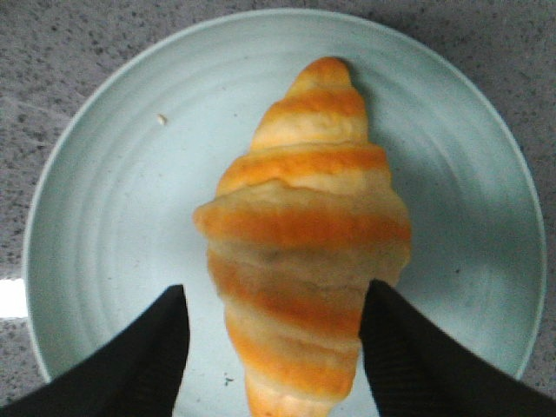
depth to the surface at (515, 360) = 0.170 m
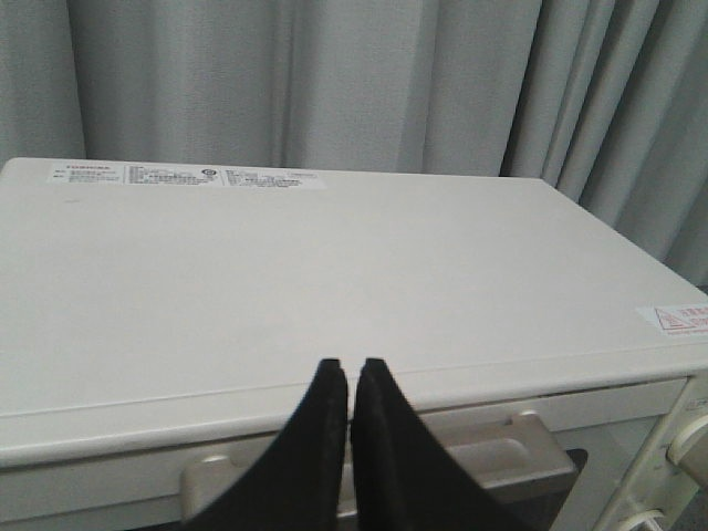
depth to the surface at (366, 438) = 0.086 m
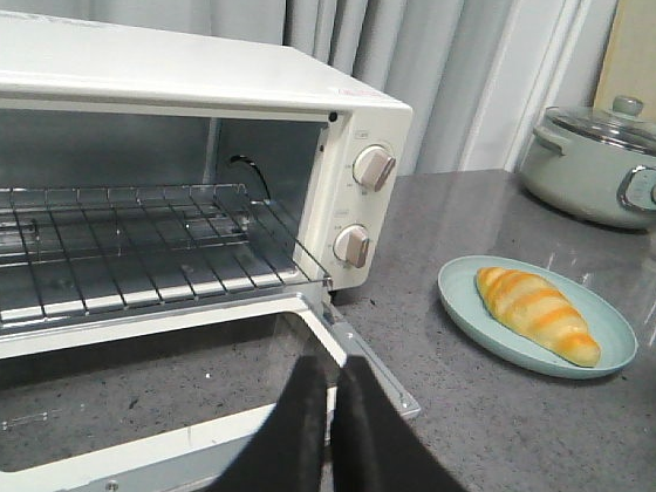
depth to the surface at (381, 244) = 0.695 m
